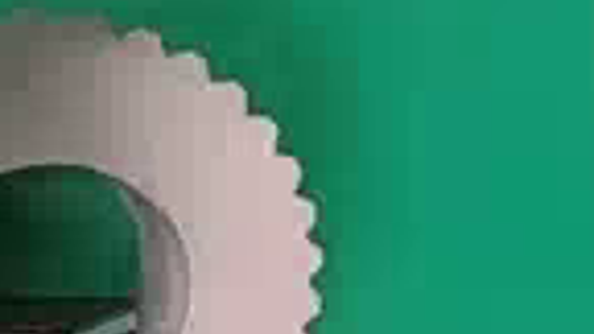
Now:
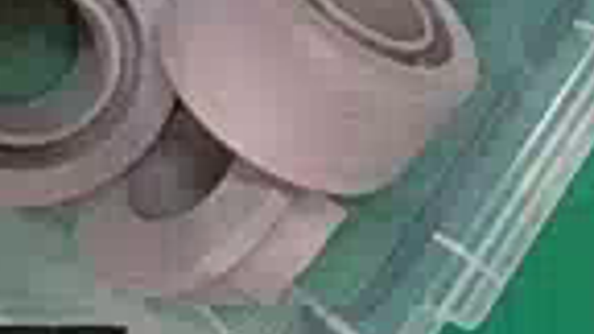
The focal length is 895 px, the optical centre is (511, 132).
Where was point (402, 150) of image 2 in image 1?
out of view
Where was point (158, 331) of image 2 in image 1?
out of view
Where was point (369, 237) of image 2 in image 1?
out of view
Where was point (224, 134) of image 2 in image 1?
out of view
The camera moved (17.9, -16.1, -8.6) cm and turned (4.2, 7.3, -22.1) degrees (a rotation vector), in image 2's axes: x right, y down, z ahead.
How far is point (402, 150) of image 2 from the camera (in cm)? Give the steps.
In image 1: out of view, so can't triangulate
Estimated depth ≈ 28.6 cm
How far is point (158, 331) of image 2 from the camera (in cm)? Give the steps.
In image 1: out of view, so can't triangulate
Estimated depth ≈ 29.1 cm
